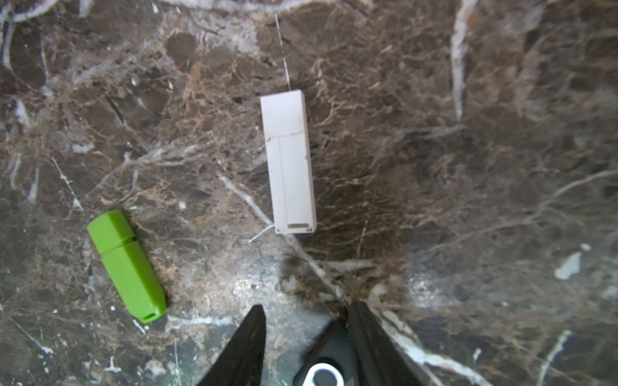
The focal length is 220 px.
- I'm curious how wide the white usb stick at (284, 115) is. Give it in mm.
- 19 mm
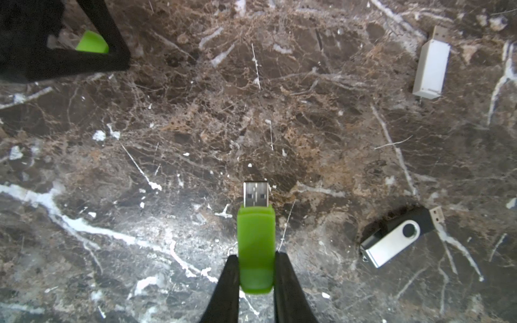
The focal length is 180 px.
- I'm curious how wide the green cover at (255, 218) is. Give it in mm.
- 18 mm
